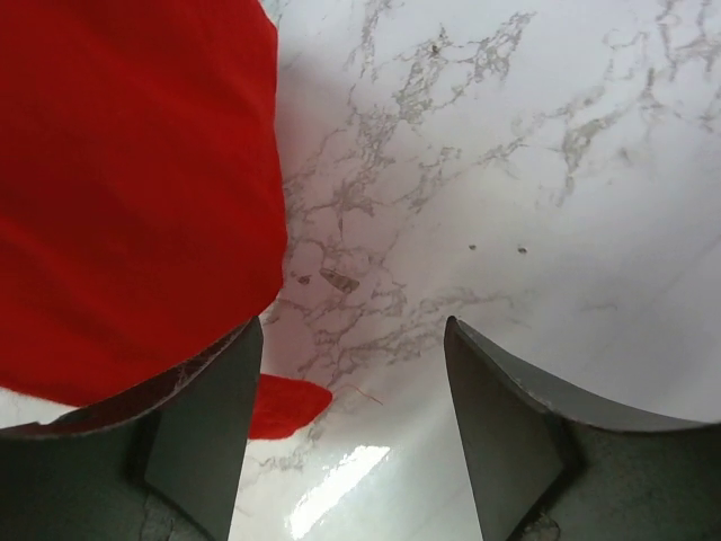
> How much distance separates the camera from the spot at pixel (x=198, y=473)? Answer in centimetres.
9.0 centimetres
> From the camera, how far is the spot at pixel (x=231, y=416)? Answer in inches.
4.4 inches
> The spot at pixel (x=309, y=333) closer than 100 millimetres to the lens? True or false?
false
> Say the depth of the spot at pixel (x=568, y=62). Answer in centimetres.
22.7 centimetres
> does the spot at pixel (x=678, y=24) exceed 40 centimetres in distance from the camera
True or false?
false
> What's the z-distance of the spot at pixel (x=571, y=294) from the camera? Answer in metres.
0.184 metres
